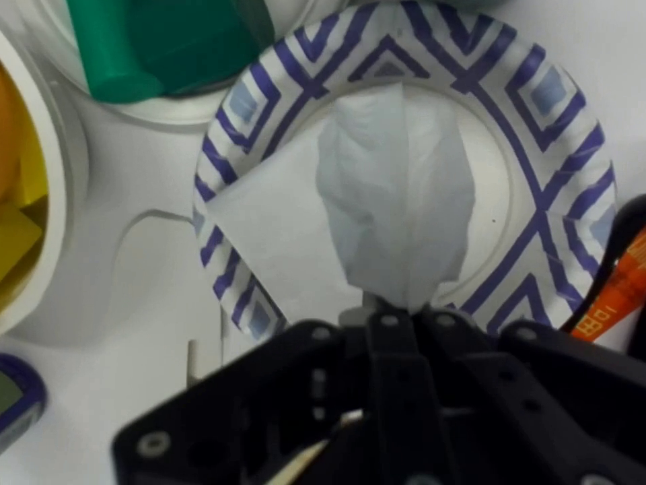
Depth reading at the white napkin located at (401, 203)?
~0.144 m

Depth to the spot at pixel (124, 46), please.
~0.169 m

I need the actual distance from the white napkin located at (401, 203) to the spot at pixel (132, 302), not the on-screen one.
~0.160 m

